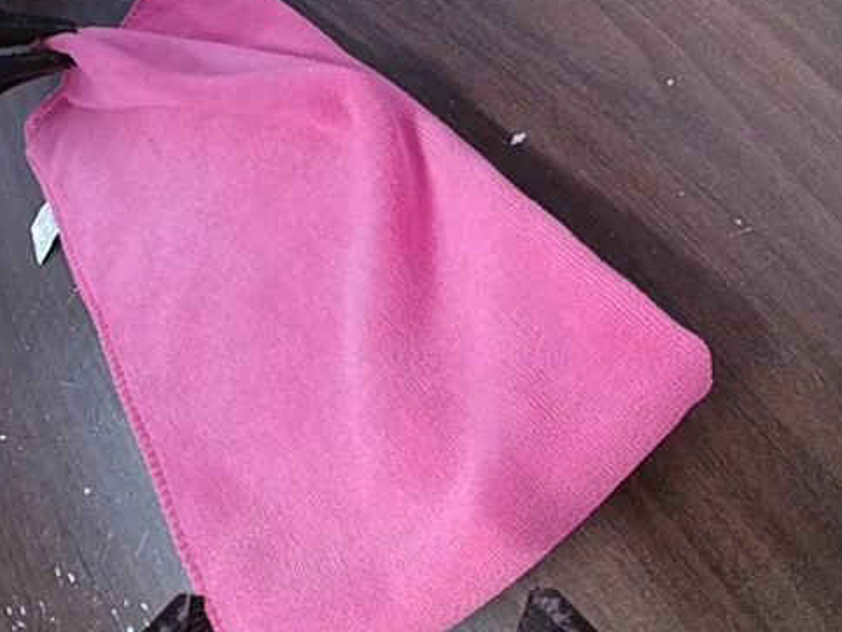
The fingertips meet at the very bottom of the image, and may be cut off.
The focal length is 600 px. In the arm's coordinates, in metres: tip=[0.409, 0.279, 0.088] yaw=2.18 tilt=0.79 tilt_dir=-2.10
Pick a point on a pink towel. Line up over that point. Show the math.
Pink towel: pixel (385, 380)
Where the gripper would land: (447, 576)
Error right in the picture: about -0.016 m
Error up in the picture: about 0.052 m
Picture right, in the arm's axes = (cos(yaw), sin(yaw)) = (cos(2.18), sin(2.18)) = (-0.572, 0.820)
Picture up, in the arm's axes = (-sin(yaw), cos(yaw)) = (-0.820, -0.572)
Move = error right * picture right + error up * picture up = -0.016 * (-0.572, 0.820) + 0.052 * (-0.820, -0.572) = (-0.033, -0.043) m
New position = tip + move = (0.409, 0.279) + (-0.033, -0.043) = (0.376, 0.236) m
Length of the move = sqrt((-0.033)^2 + (-0.043)^2) = 0.054 m
Lined up already (within 0.02 m)? 0.054 >= 0.02, so no
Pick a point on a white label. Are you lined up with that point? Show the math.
White label: pixel (42, 230)
Where the gripper would land: (447, 576)
Error right in the picture: about -0.201 m
Error up in the picture: about 0.142 m
Picture right, in the arm's axes = (cos(yaw), sin(yaw)) = (cos(2.18), sin(2.18)) = (-0.572, 0.820)
Picture up, in the arm's axes = (-sin(yaw), cos(yaw)) = (-0.820, -0.572)
Move = error right * picture right + error up * picture up = -0.201 * (-0.572, 0.820) + 0.142 * (-0.820, -0.572) = (-0.001, -0.246) m
New position = tip + move = (0.409, 0.279) + (-0.001, -0.246) = (0.408, 0.033) m
Length of the move = sqrt((-0.001)^2 + (-0.246)^2) = 0.246 m
Lined up (within 0.02 m)? 0.246 >= 0.02, so no
